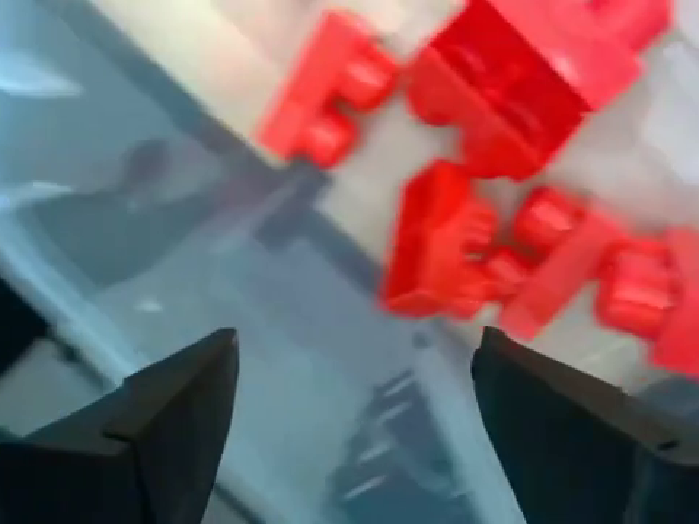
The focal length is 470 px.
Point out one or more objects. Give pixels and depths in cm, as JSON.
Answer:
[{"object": "red blocks", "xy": [548, 220], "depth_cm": 20.2}]

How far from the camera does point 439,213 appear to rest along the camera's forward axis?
192 millimetres

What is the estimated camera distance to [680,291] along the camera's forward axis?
162 mm

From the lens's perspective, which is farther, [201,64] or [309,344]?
[309,344]

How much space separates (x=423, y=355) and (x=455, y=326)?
0.096 feet

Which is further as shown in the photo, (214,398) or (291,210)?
(291,210)

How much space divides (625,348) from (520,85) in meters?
0.15

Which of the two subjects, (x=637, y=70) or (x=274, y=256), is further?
(x=274, y=256)

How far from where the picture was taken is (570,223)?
0.656ft

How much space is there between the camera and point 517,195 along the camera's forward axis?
0.729 feet

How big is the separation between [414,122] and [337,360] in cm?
15.6

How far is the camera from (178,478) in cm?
7.0

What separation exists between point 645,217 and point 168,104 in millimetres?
251

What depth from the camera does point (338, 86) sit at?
19.7 centimetres

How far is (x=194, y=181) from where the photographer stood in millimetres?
283

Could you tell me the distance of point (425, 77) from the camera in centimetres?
17.8

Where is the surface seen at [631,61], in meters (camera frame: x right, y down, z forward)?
(0.095, -0.068, 0.166)

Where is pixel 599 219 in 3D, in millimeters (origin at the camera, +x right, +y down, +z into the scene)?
(99, -17, 195)
